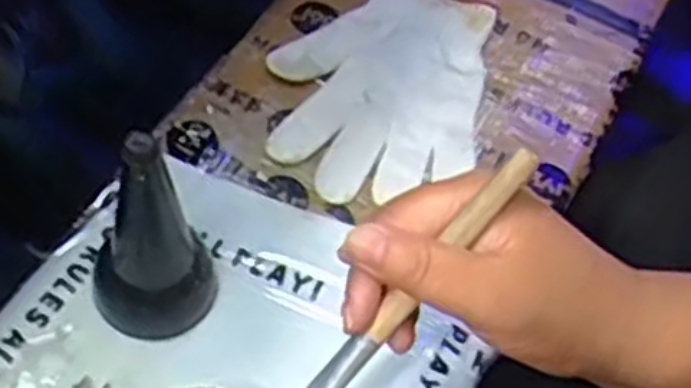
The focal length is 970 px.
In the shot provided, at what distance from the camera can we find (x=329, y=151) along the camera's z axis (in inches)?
24.99

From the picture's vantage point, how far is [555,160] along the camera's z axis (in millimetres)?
662

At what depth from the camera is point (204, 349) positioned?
21.25 inches

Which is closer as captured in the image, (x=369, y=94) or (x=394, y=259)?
(x=394, y=259)

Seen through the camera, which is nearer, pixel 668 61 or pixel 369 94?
pixel 369 94

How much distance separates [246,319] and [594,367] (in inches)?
9.51

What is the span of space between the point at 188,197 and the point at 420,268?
26.8 cm

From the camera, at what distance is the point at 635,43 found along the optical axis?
0.738 m

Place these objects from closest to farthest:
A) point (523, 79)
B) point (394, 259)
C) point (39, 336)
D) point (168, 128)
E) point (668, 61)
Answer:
point (394, 259) → point (39, 336) → point (168, 128) → point (523, 79) → point (668, 61)

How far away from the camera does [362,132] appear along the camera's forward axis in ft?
2.145

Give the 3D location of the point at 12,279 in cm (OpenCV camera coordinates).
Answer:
(-22.2, 5.7, 63.3)

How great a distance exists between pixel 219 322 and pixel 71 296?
0.086 m

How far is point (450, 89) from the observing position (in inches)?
26.49

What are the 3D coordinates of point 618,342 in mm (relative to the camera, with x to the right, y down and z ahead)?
(101, 55, 362)

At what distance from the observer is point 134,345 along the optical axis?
0.537 meters

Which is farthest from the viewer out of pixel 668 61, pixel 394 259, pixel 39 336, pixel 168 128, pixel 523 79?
pixel 668 61

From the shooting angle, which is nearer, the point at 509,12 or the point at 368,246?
the point at 368,246

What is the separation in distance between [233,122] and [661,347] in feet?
1.140

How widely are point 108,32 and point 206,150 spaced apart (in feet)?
0.608

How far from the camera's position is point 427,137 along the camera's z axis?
25.51 inches

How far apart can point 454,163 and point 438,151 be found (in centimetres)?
1.3

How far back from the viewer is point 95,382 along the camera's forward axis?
1.714ft

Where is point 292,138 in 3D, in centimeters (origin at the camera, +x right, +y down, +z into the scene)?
(-3.5, -3.6, 63.5)
